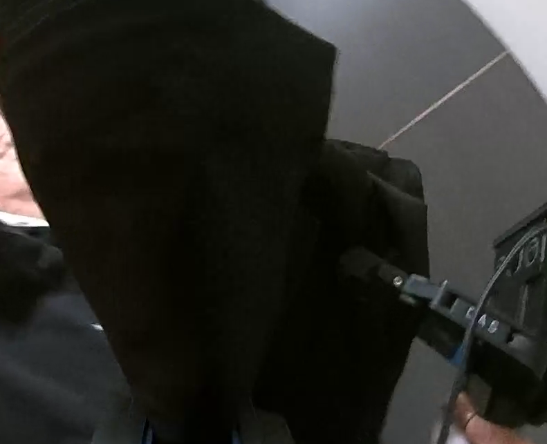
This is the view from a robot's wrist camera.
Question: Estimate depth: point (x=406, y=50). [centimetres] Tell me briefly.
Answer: 104.7 cm.

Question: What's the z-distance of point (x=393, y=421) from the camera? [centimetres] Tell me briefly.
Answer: Its depth is about 113.2 cm.

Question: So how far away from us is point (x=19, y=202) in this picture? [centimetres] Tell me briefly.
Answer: It's 39.4 cm away.

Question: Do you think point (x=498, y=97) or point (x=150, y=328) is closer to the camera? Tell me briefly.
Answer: Looks like point (x=150, y=328).

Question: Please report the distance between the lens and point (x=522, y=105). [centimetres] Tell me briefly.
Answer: 93.9 cm from the camera.

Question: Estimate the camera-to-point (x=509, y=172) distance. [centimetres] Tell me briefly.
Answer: The camera is 96.9 cm from point (x=509, y=172).

